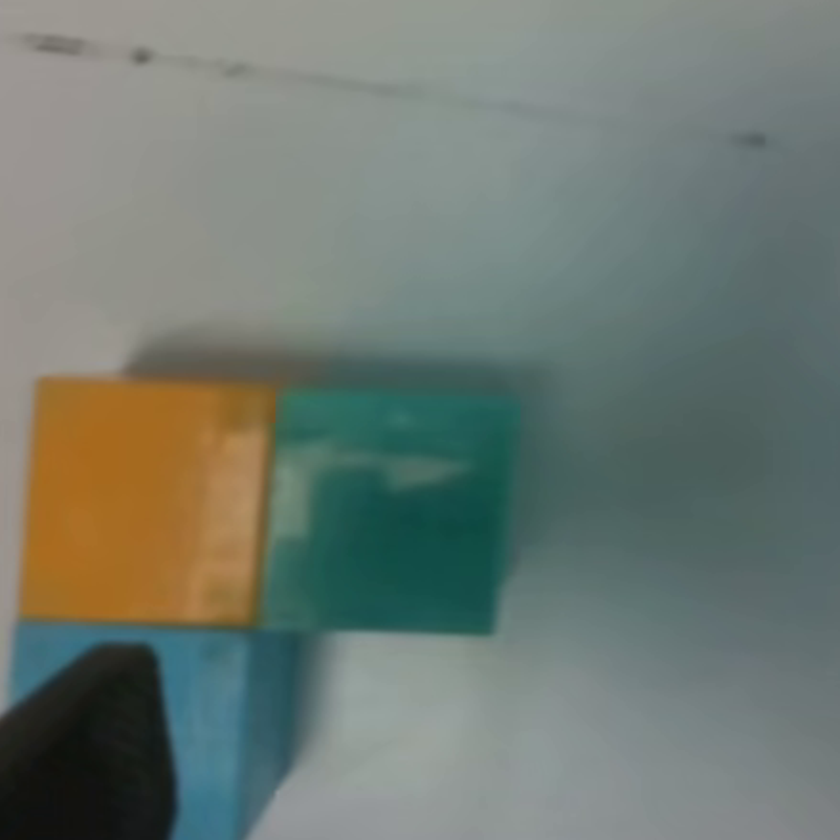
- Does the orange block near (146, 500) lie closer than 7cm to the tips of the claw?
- No.
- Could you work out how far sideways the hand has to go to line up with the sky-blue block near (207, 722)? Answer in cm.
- Roughly 5.3cm to the left.
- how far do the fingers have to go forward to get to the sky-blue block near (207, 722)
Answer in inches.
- 2.4in.
